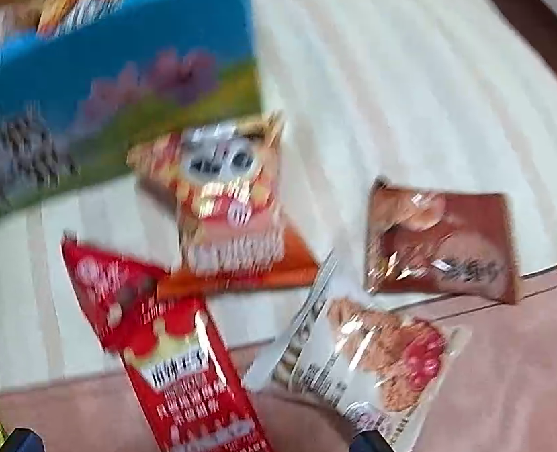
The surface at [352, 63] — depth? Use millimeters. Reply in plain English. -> The camera is separated from the surface at [352, 63] by 303 millimeters.
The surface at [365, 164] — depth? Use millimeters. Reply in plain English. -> The camera is separated from the surface at [365, 164] by 263 millimeters.
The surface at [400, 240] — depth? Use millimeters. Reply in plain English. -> The camera is separated from the surface at [400, 240] by 234 millimeters.
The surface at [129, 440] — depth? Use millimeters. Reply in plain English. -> The camera is separated from the surface at [129, 440] by 203 millimeters.
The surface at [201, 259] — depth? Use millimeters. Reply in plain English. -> The camera is separated from the surface at [201, 259] by 219 millimeters.
